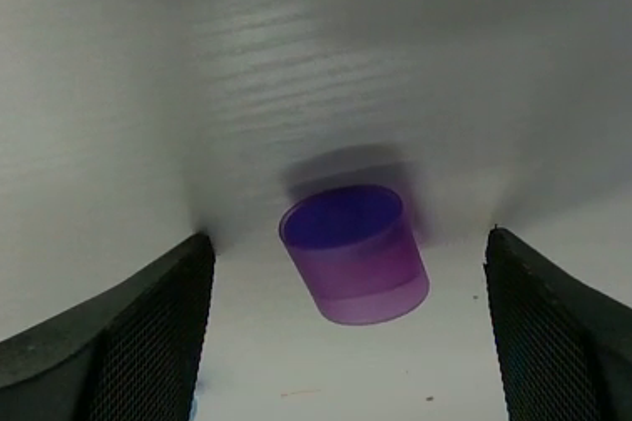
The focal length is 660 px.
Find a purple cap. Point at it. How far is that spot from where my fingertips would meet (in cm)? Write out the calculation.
Where the fingertips would meet: at (342, 240), depth ≈ 14.9 cm
Purple cap: at (346, 238), depth ≈ 13.1 cm
Ahead = object depth - fingertip depth = 13.1 - 14.9 = -1.8 cm
Right of the fingertips ≈ 0.1 cm
Down from the fingertips ≈ -0.3 cm
Distance = √(ahead² + right² + down²) = √((-1.8)² + 0.1² + (-0.3)²) = 1.8 cm
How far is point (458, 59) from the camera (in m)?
0.11
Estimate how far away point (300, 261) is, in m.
0.14
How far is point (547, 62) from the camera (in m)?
0.11
